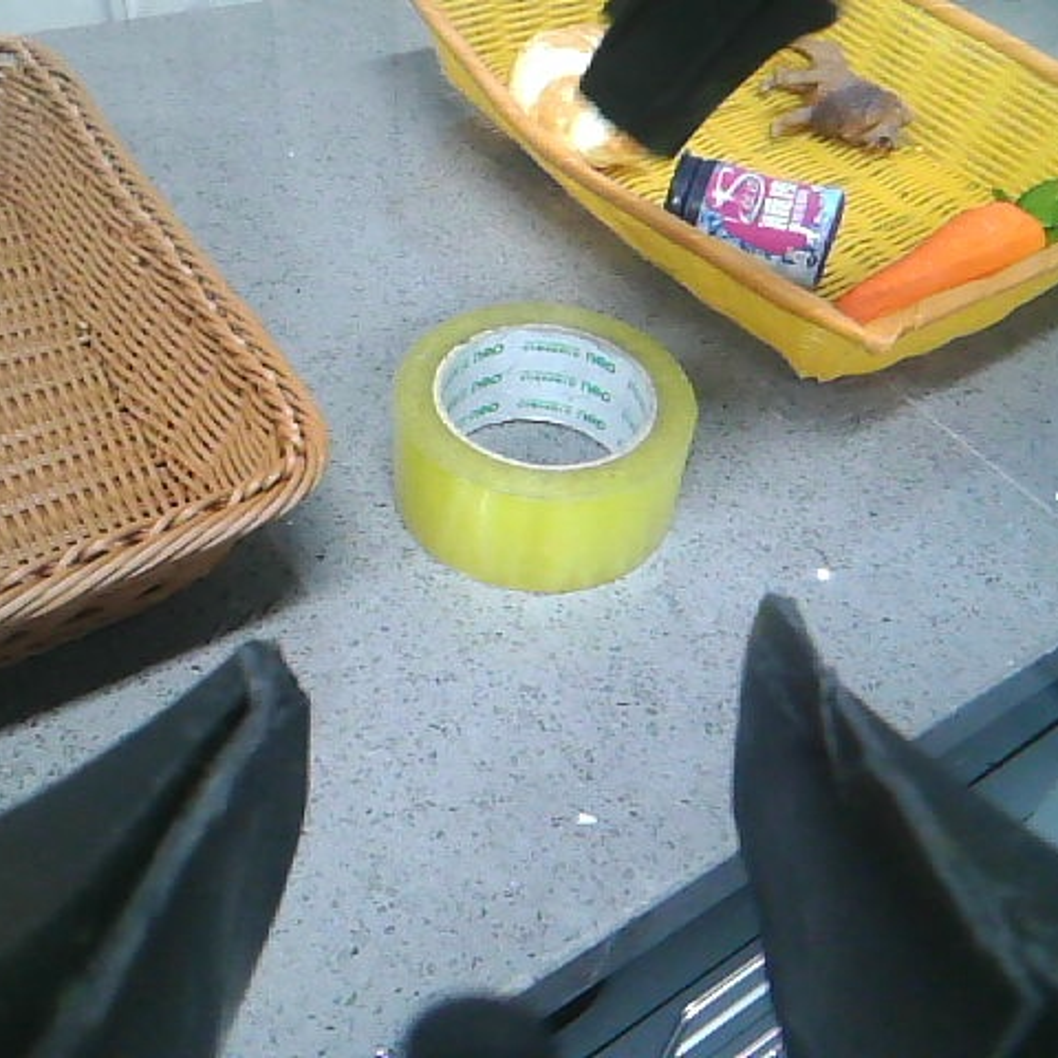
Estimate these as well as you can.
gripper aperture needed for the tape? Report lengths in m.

0.102 metres

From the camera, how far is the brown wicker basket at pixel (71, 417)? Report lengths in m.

0.408 metres

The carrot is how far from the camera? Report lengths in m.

0.498 metres

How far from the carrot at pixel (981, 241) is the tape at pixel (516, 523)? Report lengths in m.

0.279 metres

